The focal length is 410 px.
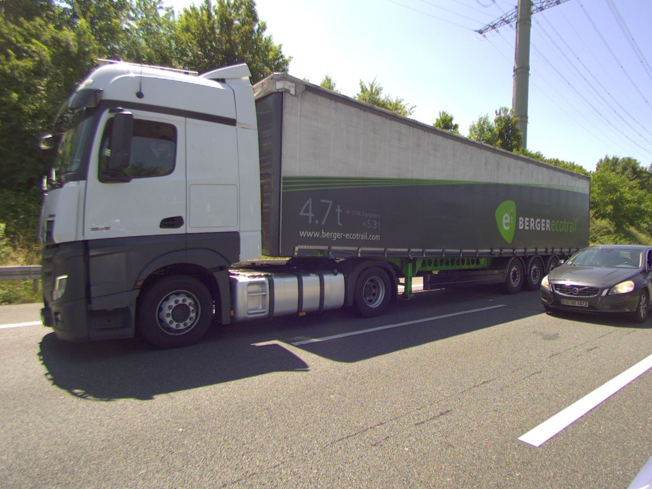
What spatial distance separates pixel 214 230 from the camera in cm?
597

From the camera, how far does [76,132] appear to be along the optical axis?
6722 mm

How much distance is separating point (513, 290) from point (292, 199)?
25.6ft

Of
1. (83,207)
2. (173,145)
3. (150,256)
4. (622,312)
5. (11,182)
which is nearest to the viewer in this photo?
(83,207)

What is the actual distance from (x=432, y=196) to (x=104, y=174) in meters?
6.30

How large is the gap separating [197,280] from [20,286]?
7201 mm

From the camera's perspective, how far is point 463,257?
10756mm

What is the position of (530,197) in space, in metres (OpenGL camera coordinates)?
(6.04, 1.34, -11.77)

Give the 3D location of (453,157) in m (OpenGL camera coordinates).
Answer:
(2.96, 1.96, -9.38)

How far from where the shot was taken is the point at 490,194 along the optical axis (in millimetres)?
10457

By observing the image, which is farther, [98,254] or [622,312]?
[622,312]

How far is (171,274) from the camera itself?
6.31 metres

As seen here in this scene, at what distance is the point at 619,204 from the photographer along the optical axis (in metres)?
48.6

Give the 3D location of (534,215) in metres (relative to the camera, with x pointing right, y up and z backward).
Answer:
(6.23, 0.84, -11.92)

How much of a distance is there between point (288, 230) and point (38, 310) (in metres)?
5.75

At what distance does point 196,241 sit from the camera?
226 inches

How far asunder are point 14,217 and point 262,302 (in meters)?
11.5

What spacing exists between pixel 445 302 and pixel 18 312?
29.4 feet

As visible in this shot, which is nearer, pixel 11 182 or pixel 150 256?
pixel 150 256

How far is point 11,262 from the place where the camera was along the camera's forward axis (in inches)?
412

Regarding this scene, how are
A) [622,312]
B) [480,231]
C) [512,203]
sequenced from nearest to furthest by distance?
1. [622,312]
2. [480,231]
3. [512,203]

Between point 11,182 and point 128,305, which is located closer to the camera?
point 128,305

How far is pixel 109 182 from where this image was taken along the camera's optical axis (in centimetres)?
514
